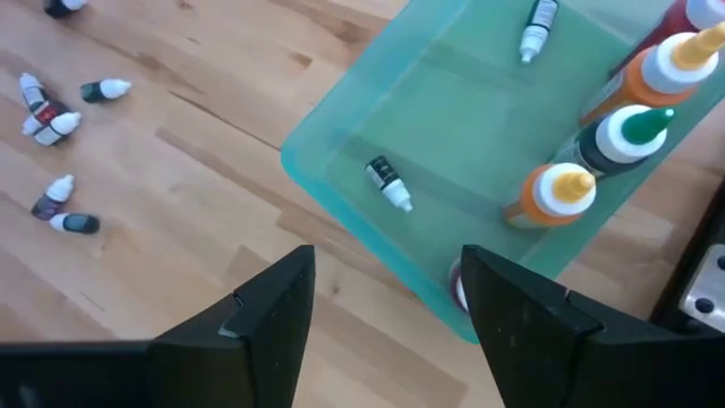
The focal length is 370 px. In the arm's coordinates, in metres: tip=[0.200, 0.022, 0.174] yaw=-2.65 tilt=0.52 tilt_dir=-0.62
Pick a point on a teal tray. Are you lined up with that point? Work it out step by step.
Teal tray: pixel (436, 103)
Spot straight below the gripper: (433, 249)
Error right in the picture ≈ 0.005 m
Error up in the picture ≈ 0.119 m
Picture right, in the arm's axes = (cos(yaw), sin(yaw)) = (cos(-2.65), sin(-2.65)) = (-0.882, -0.472)
Picture up, in the arm's axes = (-sin(yaw), cos(yaw)) = (0.472, -0.882)
Move = error right × picture right + error up × picture up = 0.005 × (-0.882, -0.472) + 0.119 × (0.472, -0.882) = (0.052, -0.107) m
Goal = tip + move = (0.200, 0.022) + (0.052, -0.107) = (0.252, -0.085) m
Length of the move = √(0.052² + (-0.107)²) = 0.119 m
Lined up (within 0.02 m)? 0.119 ≥ 0.02, so no
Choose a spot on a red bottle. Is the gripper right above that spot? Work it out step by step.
Red bottle: pixel (696, 20)
Spot straight below the gripper: (433, 249)
Error right in the picture ≈ 0.145 m
Error up in the picture ≈ 0.123 m
Picture right, in the arm's axes = (cos(yaw), sin(yaw)) = (cos(-2.65), sin(-2.65)) = (-0.882, -0.472)
Picture up, in the arm's axes = (-sin(yaw), cos(yaw)) = (0.472, -0.882)
Move = error right × picture right + error up × picture up = 0.145 × (-0.882, -0.472) + 0.123 × (0.472, -0.882) = (-0.070, -0.177) m
Goal = tip + move = (0.200, 0.022) + (-0.070, -0.177) = (0.130, -0.155) m
Length of the move = √((-0.070)² + (-0.177)²) = 0.190 m
Lined up (within 0.02 m)? 0.190 ≥ 0.02, so no
